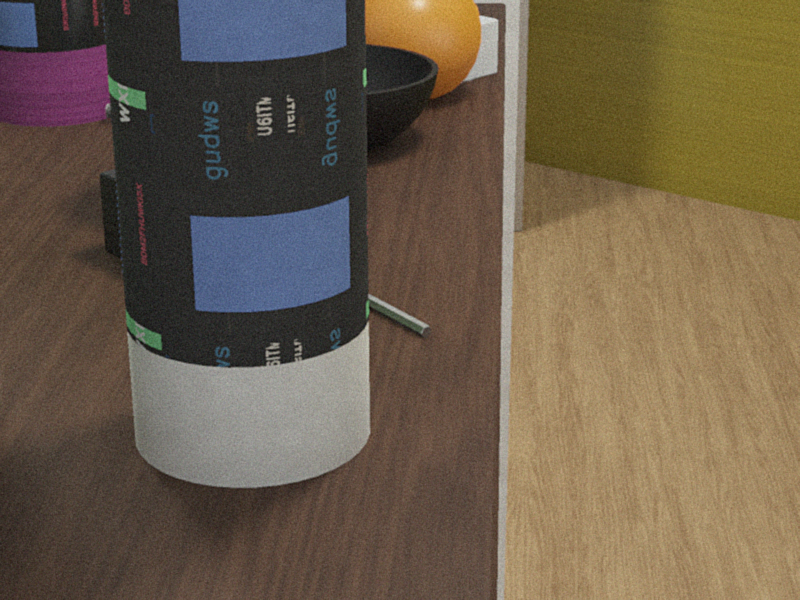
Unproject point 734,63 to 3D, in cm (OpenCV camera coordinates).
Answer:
(72.6, -51.3, 341.3)

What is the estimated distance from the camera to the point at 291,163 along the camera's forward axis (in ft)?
1.450

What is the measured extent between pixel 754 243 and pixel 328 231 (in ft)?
9.675

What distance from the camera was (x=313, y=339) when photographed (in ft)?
1.528

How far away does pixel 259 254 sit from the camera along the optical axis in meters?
0.449

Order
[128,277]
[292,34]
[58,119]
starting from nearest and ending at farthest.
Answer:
[292,34], [128,277], [58,119]

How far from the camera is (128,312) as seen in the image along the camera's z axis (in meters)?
0.480

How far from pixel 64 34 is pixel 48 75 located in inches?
0.93

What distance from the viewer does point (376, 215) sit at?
2.320 ft

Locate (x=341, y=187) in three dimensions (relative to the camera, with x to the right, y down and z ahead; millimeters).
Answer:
(-17, -33, 457)

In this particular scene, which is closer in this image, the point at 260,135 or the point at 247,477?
the point at 260,135

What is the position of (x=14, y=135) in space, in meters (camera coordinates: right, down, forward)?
(-0.202, -0.086, 0.826)

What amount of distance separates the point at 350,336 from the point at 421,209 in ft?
0.799

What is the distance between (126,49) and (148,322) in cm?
8.2

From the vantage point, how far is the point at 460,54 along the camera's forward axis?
2.807 ft

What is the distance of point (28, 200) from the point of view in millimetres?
728

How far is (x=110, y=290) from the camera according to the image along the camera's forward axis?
625 mm

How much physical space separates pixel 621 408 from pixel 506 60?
1.479 m

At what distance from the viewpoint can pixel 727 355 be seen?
277.8cm

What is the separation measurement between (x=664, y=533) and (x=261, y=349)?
6.012 ft

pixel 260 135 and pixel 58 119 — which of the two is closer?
pixel 260 135

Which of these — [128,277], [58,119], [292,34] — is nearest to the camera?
[292,34]
